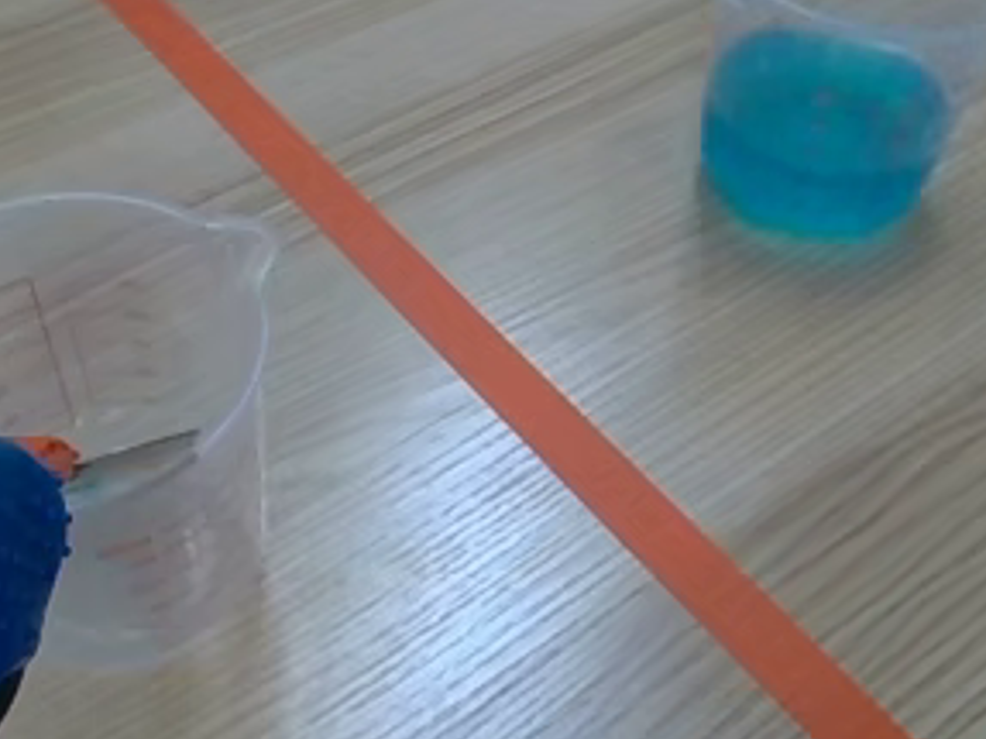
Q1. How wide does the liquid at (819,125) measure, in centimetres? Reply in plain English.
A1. The true width of the liquid at (819,125) is 7.4 centimetres.

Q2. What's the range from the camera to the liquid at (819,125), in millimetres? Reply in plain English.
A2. Relative to the camera, the liquid at (819,125) sits at a depth of 399 millimetres.

